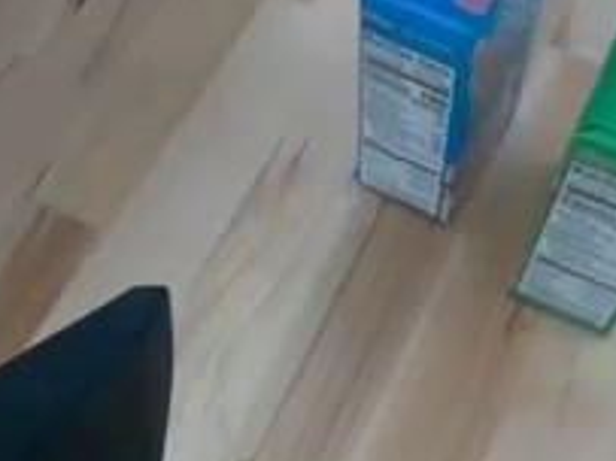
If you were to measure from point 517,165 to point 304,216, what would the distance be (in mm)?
96

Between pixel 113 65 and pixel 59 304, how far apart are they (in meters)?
0.121

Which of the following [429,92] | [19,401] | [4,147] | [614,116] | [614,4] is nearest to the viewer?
[19,401]

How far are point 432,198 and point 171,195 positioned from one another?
0.111 meters

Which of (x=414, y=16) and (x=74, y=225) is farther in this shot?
(x=74, y=225)

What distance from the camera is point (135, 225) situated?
412 millimetres

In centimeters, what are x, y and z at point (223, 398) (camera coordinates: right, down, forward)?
(-3.2, 6.3, 37.8)

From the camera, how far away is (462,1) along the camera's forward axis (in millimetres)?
305

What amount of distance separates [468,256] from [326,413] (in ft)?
0.293

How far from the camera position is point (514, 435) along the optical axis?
373 mm

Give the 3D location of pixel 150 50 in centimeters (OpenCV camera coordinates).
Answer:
(-7.4, -8.5, 45.7)

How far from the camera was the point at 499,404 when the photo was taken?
37.8 centimetres

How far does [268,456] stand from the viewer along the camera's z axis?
36.8cm

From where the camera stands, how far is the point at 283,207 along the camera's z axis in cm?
41.7

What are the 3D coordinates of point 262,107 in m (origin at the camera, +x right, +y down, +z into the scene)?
(-0.021, -0.056, 0.442)

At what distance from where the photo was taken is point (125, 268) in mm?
403

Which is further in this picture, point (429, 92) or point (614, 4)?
point (614, 4)

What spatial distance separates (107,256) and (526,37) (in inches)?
7.44

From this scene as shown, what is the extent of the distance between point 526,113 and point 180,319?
0.591 ft

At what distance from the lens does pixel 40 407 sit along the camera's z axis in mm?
75

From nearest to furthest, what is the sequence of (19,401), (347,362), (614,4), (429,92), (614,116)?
(19,401) < (614,116) < (429,92) < (347,362) < (614,4)

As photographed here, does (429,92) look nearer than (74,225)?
Yes

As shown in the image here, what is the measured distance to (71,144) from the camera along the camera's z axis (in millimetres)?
431
